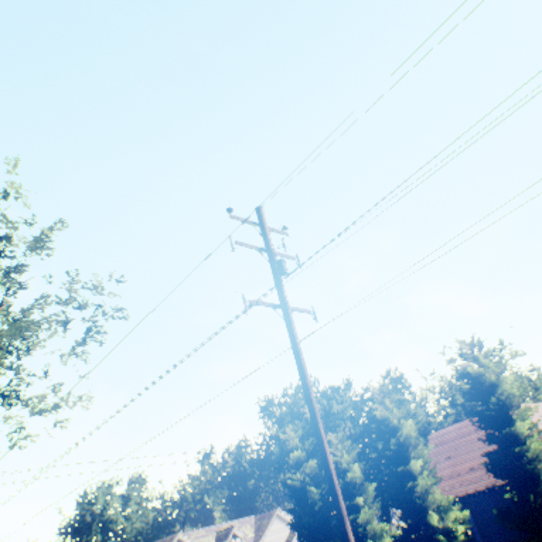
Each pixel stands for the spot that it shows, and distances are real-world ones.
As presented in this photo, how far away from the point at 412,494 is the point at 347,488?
14.2ft

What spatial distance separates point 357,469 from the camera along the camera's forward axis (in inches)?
1068

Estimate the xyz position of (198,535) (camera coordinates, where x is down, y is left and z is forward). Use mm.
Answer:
(34176, 8857, 57585)

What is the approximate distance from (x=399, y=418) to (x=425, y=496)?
14.2 ft

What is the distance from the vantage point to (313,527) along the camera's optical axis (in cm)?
2884

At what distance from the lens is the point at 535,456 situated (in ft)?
64.7

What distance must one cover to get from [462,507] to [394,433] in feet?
18.3

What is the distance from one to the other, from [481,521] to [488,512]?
684 millimetres

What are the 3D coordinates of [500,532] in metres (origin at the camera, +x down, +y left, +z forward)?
(14.21, -12.43, 22.66)

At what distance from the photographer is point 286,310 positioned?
10974 mm

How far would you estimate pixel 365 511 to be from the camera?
26278 millimetres

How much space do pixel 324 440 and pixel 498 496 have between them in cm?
1982

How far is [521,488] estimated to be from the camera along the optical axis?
19955mm

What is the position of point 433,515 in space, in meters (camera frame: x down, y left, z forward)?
(12.94, -8.62, 22.44)

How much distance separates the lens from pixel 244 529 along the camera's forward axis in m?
60.6

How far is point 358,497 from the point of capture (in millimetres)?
26494

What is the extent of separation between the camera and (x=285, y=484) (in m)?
30.3
